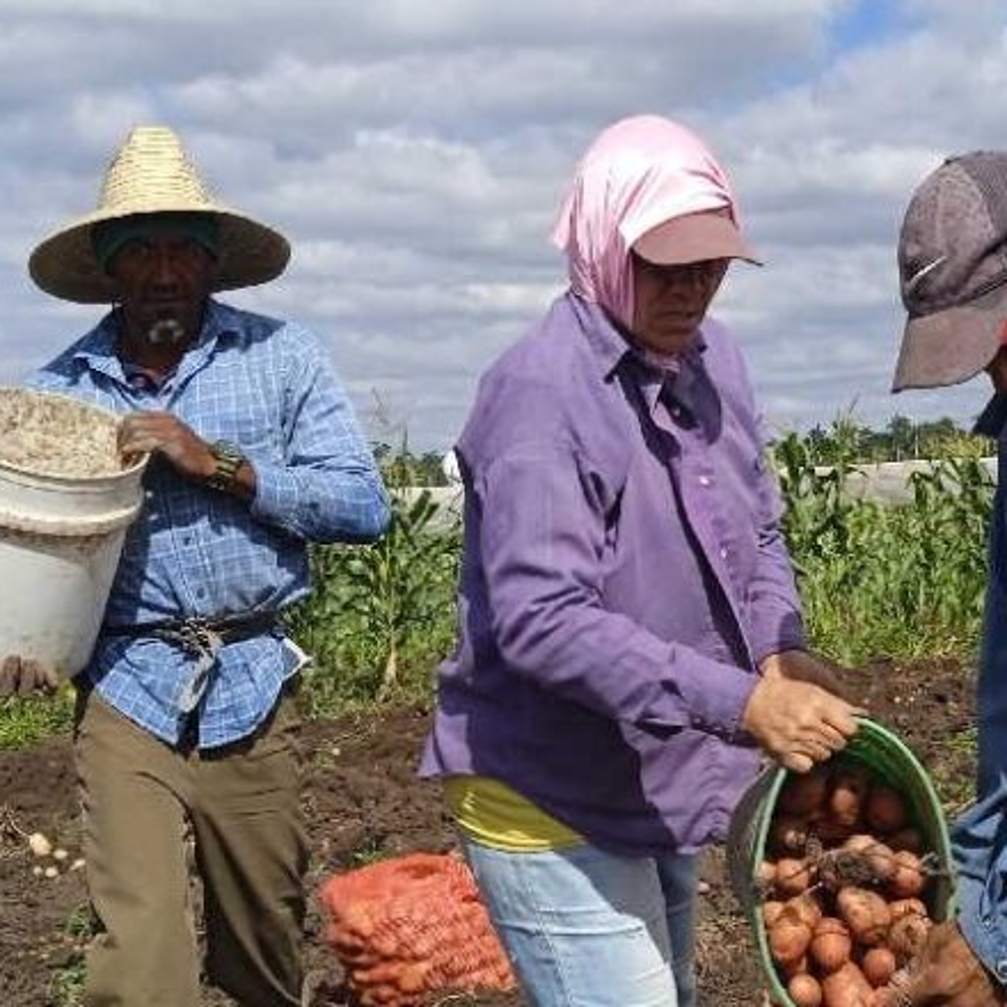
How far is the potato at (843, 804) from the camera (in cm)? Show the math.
Opposite edges: (849, 768), (840, 829)
Actual span ~ 8.5 cm
Span in the image = sqrt((849 - 840)**2 + (829 - 768)**2) = 62 px
Focal length ~ 2190 px
Depth = focal length * actual span / span in the image = 2190 * 8.5 / 62 = 300.2 cm
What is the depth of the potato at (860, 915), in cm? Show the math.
Opposite edges: (864, 888), (864, 944)
Actual span ~ 7.5 cm
Span in the image = 944 - 888 = 56 px
Depth = focal length * actual span / span in the image = 2190 * 7.5 / 56 = 293.3 cm
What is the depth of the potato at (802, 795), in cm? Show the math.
Opposite edges: (780, 792), (828, 792)
Actual span ~ 6.6 cm
Span in the image = 828 - 780 = 48 px
Depth = focal length * actual span / span in the image = 2190 * 6.6 / 48 = 301.1 cm
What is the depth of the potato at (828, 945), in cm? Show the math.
Opposite edges: (826, 916), (826, 974)
Actual span ~ 7.7 cm
Span in the image = 974 - 916 = 58 px
Depth = focal length * actual span / span in the image = 2190 * 7.7 / 58 = 290.7 cm
